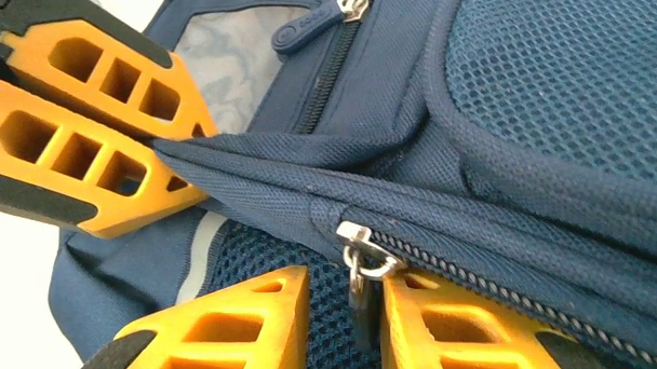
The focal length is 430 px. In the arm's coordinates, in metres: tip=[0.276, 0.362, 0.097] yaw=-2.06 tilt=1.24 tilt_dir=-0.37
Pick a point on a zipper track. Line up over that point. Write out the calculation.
Zipper track: pixel (558, 319)
Going straight down, the gripper lands at: (346, 284)
Offset right in the picture ≈ 0.039 m
Offset up in the picture ≈ -0.018 m
Picture right, in the arm's axes = (cos(yaw), sin(yaw)) = (cos(-2.06), sin(-2.06)) = (-0.470, -0.883)
Picture up, in the arm's axes = (-sin(yaw), cos(yaw)) = (0.883, -0.470)
Move = offset right × picture right + offset up × picture up = 0.039 × (-0.470, -0.883) + (-0.018) × (0.883, -0.470) = (-0.034, -0.026) m
Goal = tip + move = (0.276, 0.362) + (-0.034, -0.026) = (0.242, 0.336) m
Distance to move = √((-0.034)² + (-0.026)²) = 0.043 m
Lined up already (within 0.02 m)? 0.043 ≥ 0.02, so no
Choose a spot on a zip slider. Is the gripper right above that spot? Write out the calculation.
Zip slider: pixel (347, 9)
Going straight down, the gripper lands at: (346, 284)
Offset right in the picture ≈ 0.003 m
Offset up in the picture ≈ 0.103 m
Picture right, in the arm's axes = (cos(yaw), sin(yaw)) = (cos(-2.06), sin(-2.06)) = (-0.470, -0.883)
Picture up, in the arm's axes = (-sin(yaw), cos(yaw)) = (0.883, -0.470)
Move = offset right × picture right + offset up × picture up = 0.003 × (-0.470, -0.883) + 0.103 × (0.883, -0.470) = (0.090, -0.051) m
Goal = tip + move = (0.276, 0.362) + (0.090, -0.051) = (0.366, 0.311) m
Distance to move = √(0.090² + (-0.051)²) = 0.103 m
Lined up (within 0.02 m)? 0.103 ≥ 0.02, so no
